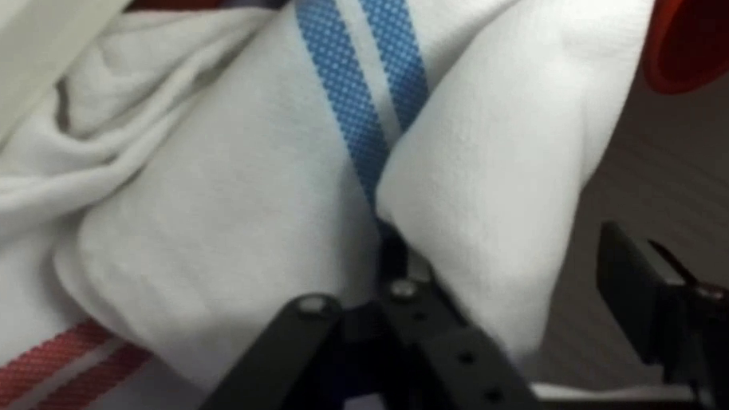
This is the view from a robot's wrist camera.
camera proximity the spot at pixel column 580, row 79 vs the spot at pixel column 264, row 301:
spot at pixel column 580, row 79
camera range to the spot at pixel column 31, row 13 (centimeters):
12.6
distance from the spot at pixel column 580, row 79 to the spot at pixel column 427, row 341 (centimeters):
6.7
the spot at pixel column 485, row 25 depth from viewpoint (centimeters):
12.7
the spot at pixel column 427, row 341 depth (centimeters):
10.1
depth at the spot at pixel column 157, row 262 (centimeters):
14.7
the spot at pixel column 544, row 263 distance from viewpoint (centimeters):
12.9
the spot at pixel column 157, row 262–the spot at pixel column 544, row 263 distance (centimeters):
9.2
